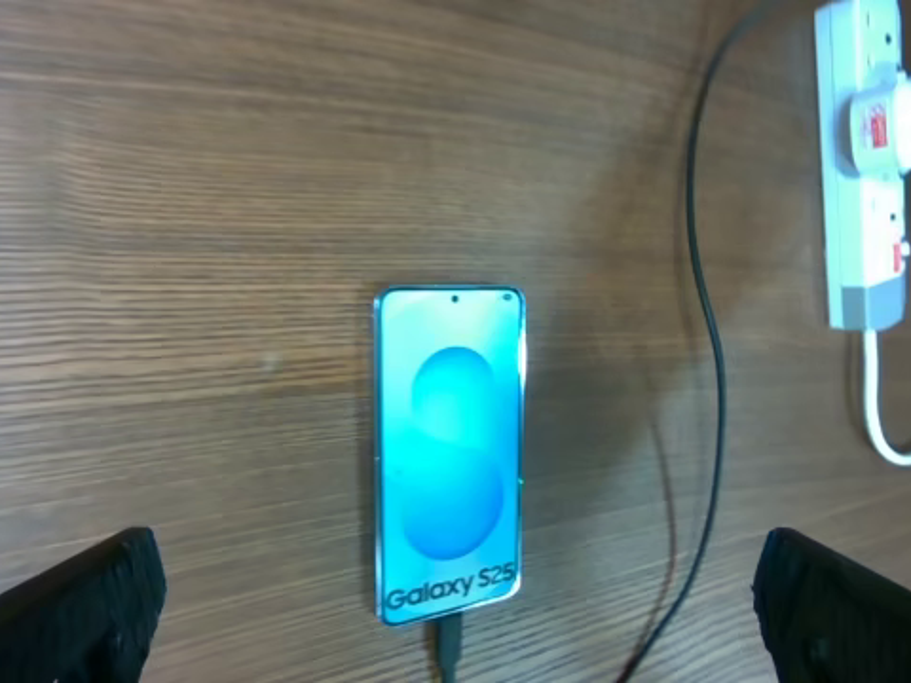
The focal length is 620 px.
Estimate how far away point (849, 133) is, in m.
0.366
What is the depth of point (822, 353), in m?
0.402
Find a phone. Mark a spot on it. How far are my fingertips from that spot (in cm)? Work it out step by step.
Where the fingertips would meet: pixel (459, 561), depth ≈ 9.5 cm
Phone: pixel (450, 329), depth ≈ 25.9 cm
Forward = object depth - fingertip depth = 25.9 - 9.5 = 16.4 cm
Right of the fingertips ≈ -0.5 cm
Down from the fingertips ≈ -4.0 cm
Total distance = sqrt(forward^2 + right^2 + down^2) = sqrt(16.4^2 + (-0.5)^2 + (-4.0)^2) = 16.9 cm
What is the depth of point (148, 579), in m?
0.092
